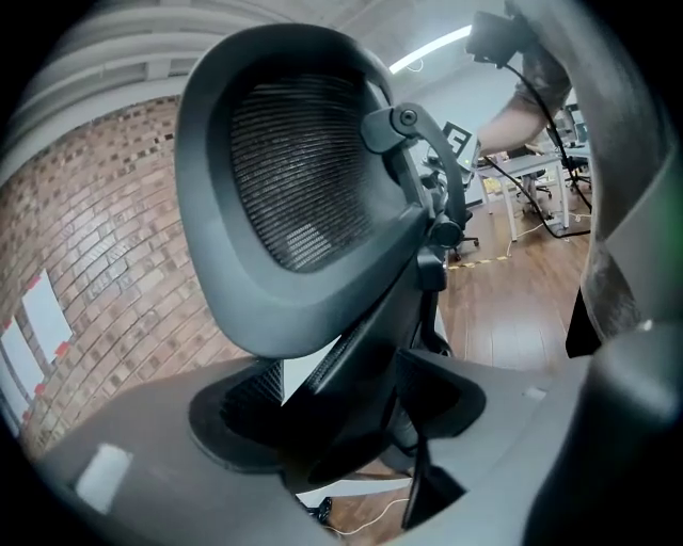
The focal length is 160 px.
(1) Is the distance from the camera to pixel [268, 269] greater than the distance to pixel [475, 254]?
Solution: No
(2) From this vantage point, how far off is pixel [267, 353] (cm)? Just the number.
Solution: 7.9
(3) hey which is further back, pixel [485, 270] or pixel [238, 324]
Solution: pixel [485, 270]
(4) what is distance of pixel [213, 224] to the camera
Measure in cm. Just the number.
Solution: 6.6
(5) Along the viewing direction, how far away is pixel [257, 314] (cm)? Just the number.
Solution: 7.6
